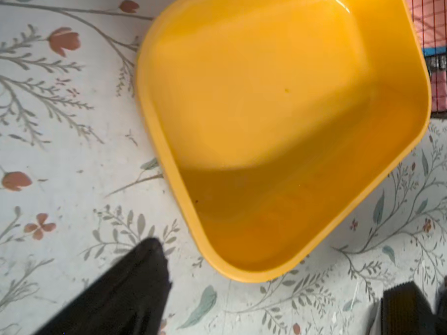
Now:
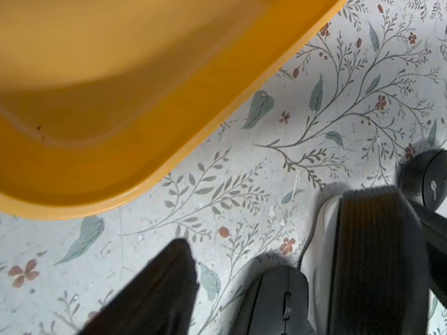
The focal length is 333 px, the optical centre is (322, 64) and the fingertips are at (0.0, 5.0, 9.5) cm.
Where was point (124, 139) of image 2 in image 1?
[251, 223]
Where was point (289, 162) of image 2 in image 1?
[352, 269]
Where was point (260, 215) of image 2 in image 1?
[325, 318]
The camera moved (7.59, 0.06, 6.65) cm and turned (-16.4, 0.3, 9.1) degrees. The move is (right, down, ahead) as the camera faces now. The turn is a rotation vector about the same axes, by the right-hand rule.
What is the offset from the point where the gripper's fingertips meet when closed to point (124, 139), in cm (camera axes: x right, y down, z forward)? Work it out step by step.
Match in image 1: (251, 223)
Lens distortion: small
Without the rotation = (251, 223) rotated by (16.4, -0.3, -9.1) degrees = (272, 126)
Shift in x = 272 - 124 = 148 px
Pixels from centre = 272 - 322 = -50 px
Depth = (focal length * move right - pixels from centre * move ahead) / shift = (333 * 7.59 - (-50) * 6.65) / 148 = (2527.47 - (-332.5)) / 148 = 2859.97 / 148 = 19.3 cm
Right of the camera ≈ -11.4 cm
Down from the camera ≈ 4.0 cm
From the fingertips = (right, down, depth) - fingertips = (-11.4, 4.0, 19.3) - (0.0, 5.0, 9.5) = (-11.4, -1.0, 9.8) cm
Between the fingers? no
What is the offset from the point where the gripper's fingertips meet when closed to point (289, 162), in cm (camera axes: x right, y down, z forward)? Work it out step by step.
Match in image 1: (352, 269)
Lens distortion: small
Without the rotation = (352, 269) rotated by (16.4, -0.3, -9.1) degrees = (368, 149)
Shift in x = 368 - 289 = 79 px
Pixels from centre = 368 - 322 = 46 px
Depth = (focal length * move right - pixels from centre * move ahead) / shift = (333 * 7.59 - 46 * 6.65) / 79 = (2527.47 - 305.9) / 79 = 2221.57 / 79 = 28.1 cm
Right of the camera ≈ -2.8 cm
Down from the camera ≈ 7.7 cm
From the fingertips = (right, down, depth) - fingertips = (-2.8, 7.7, 28.1) - (0.0, 5.0, 9.5) = (-2.8, 2.7, 18.6) cm
Between the fingers? no
